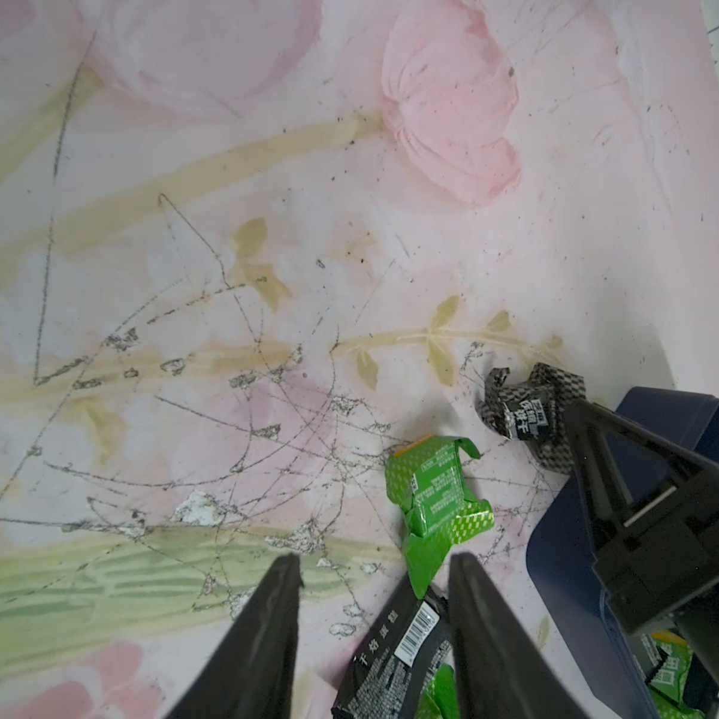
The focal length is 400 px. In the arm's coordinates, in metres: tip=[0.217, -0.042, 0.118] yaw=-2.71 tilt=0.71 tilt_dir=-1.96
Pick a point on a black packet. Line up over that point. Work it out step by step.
Black packet: pixel (399, 646)
Where the gripper would land: (254, 469)
Offset right in the image: about 0.066 m
Offset up in the image: about -0.090 m
Image right, in the arm's axes = (cos(yaw), sin(yaw)) = (cos(-2.71), sin(-2.71)) = (-0.908, -0.418)
Image up, in the arm's axes = (-sin(yaw), cos(yaw)) = (0.418, -0.908)
Move = offset right * image right + offset up * image up = 0.066 * (-0.908, -0.418) + (-0.090) * (0.418, -0.908) = (-0.098, 0.054) m
New position = tip + move = (0.217, -0.042) + (-0.098, 0.054) = (0.119, 0.012) m
Distance to move = sqrt((-0.098)^2 + 0.054^2) = 0.112 m
Lined up to begin with (within 0.02 m)? 0.112 >= 0.02, so no
